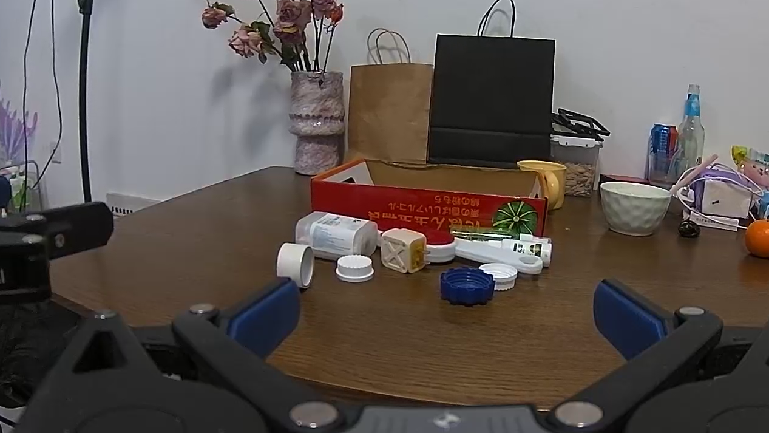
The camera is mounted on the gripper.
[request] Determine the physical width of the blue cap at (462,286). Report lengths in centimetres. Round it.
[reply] Maybe 5 cm.
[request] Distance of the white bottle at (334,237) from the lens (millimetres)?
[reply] About 502 mm.
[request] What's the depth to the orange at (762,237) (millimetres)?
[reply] About 550 mm.
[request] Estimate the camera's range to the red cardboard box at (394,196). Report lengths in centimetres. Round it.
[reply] It's about 61 cm away.
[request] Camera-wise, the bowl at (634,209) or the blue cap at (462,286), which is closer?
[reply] It's the blue cap.
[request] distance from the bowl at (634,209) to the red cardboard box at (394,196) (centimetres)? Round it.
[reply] Best guess: 36 cm.
